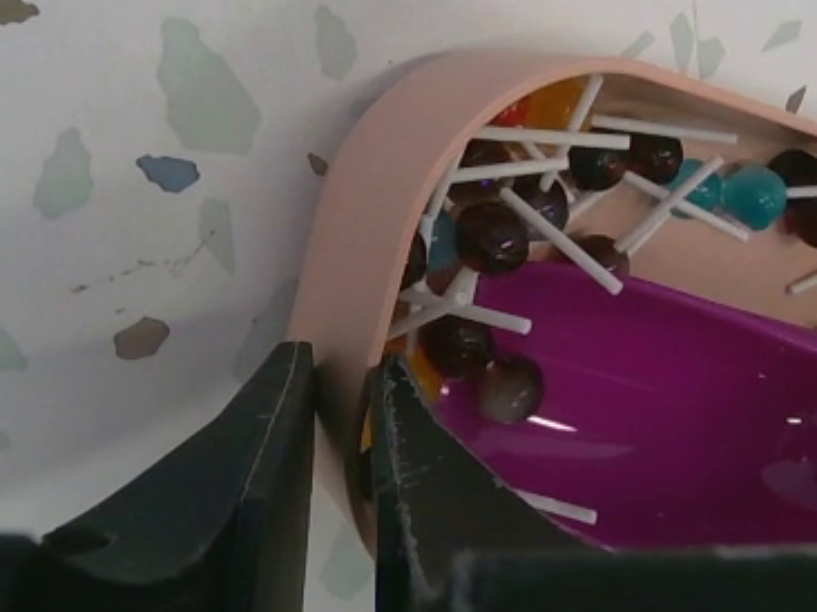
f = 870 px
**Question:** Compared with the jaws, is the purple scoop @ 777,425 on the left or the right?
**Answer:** Right.

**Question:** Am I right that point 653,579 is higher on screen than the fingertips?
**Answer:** No.

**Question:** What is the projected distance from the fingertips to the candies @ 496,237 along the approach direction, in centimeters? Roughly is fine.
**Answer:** 3 centimeters.

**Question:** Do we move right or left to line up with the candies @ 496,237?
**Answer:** Right.

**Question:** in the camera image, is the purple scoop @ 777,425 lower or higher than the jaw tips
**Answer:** Lower.

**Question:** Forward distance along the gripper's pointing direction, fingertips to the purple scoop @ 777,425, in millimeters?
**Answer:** 12 millimeters.

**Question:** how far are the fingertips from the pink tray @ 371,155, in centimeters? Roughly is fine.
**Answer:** 4 centimeters.

